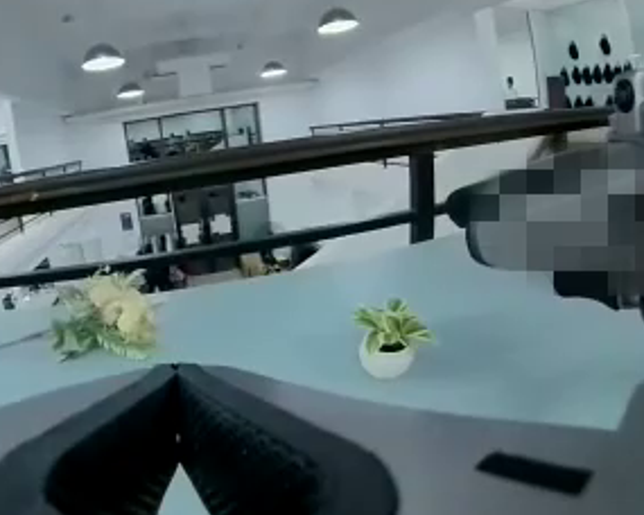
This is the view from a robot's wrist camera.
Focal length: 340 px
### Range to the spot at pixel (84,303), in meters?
about 0.444 m

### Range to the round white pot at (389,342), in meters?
about 0.412 m

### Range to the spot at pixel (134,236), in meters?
about 6.597 m

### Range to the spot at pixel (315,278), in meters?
about 0.706 m

